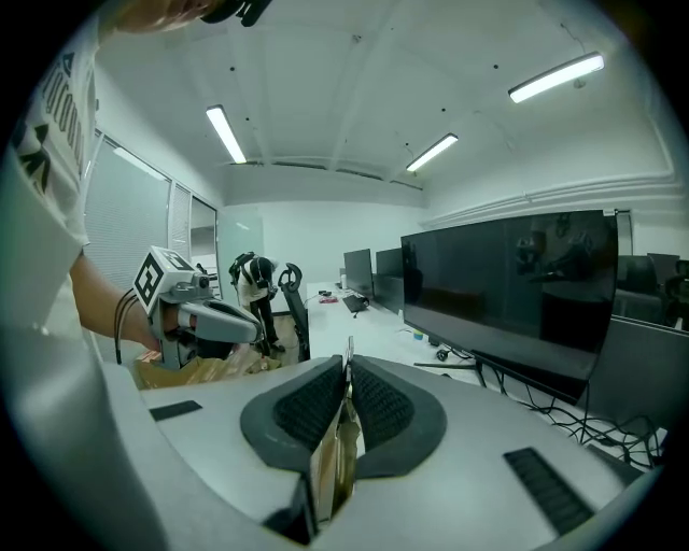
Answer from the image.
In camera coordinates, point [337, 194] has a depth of 354.4cm.
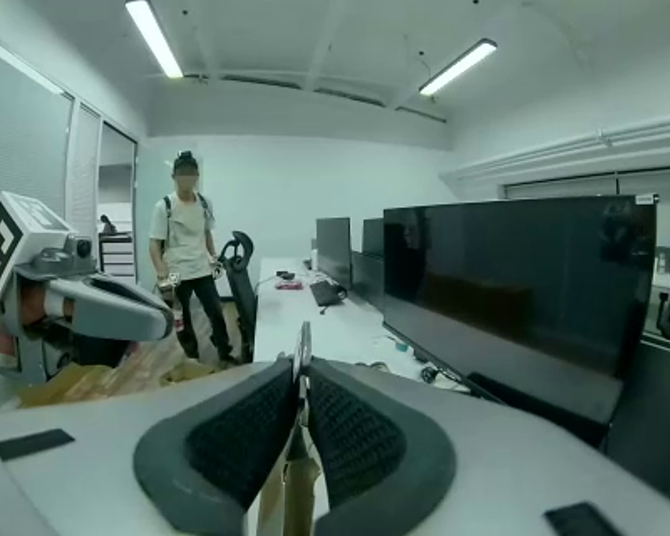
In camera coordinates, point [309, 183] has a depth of 354.7cm.
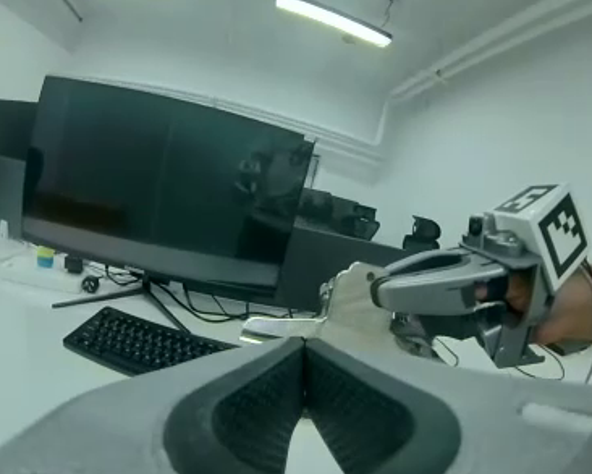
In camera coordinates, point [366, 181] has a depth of 382.2cm.
